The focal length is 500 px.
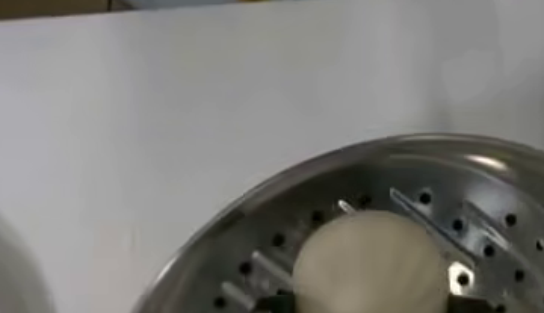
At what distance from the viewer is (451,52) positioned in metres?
0.429

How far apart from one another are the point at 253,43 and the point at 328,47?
64mm

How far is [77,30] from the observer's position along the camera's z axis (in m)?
0.427

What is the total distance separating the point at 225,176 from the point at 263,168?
0.032 m

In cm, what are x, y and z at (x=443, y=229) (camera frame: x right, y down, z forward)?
(9.9, 4.2, 27.2)

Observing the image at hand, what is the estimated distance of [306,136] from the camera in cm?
42.2

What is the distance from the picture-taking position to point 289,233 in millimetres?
271

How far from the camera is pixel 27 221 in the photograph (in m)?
0.418

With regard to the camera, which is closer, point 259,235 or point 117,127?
point 259,235

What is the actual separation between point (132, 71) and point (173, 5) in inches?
22.80

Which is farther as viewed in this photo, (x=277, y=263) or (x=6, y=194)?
(x=6, y=194)

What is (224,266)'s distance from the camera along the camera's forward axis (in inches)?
10.58

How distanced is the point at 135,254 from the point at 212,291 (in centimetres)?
16.7

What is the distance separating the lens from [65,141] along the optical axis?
1.383 feet

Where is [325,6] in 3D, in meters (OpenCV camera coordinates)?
(0.047, -0.128, 0.430)

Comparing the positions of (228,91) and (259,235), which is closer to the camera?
(259,235)

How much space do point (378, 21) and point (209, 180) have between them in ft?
0.652

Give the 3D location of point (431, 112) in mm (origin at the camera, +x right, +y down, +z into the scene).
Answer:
(141, -39, 425)

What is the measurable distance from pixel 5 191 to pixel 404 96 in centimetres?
33.2

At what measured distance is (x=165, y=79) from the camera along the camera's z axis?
42.5cm

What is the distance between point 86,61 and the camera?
1.395ft
